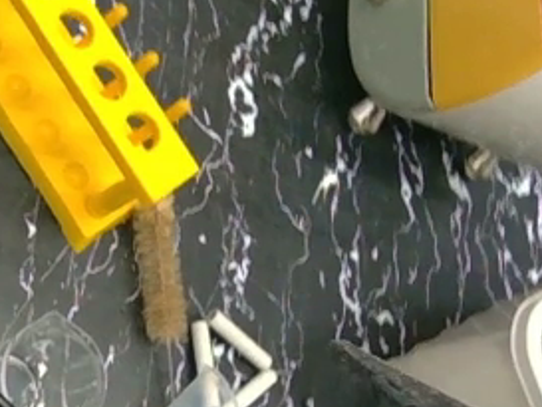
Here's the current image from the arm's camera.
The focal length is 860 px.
Query: From the camera, how far is point (451, 237) in inches?
Result: 28.8
Query: Is point (429, 46) nearer than 10 in to the camera or not? (yes/no)
Result: no
Query: Estimate how far from the lens point (263, 398) is. (in inches)
Result: 22.3
Query: Estimate the distance from the camera to point (219, 223). (in inches)
Result: 23.0
